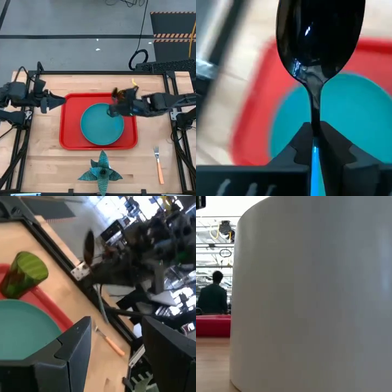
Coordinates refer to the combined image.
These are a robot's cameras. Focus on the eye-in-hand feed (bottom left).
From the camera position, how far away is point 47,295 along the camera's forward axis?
1.908 ft

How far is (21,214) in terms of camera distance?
679 millimetres

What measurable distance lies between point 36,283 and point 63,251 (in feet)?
1.256

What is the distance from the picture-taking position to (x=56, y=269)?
2.282 feet

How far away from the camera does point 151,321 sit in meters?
0.095

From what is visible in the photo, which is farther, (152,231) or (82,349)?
(152,231)

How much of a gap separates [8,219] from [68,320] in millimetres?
412

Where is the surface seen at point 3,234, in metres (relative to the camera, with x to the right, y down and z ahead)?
(-0.310, -0.196, 0.580)

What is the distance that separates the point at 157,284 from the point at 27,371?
11.82 inches

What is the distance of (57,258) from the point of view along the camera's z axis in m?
0.721

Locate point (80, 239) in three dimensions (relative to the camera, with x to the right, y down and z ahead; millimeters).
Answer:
(-309, -956, 3090)

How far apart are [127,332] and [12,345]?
1.792ft

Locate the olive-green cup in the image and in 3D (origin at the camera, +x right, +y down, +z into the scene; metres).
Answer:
(24,275), at (-0.167, -0.042, 0.401)

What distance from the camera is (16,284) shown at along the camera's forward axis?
16.79 inches

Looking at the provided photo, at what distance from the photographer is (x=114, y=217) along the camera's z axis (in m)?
4.578

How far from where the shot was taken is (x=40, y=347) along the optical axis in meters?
0.439

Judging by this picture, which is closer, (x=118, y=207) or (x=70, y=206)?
(x=70, y=206)

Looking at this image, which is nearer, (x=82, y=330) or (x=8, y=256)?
(x=82, y=330)
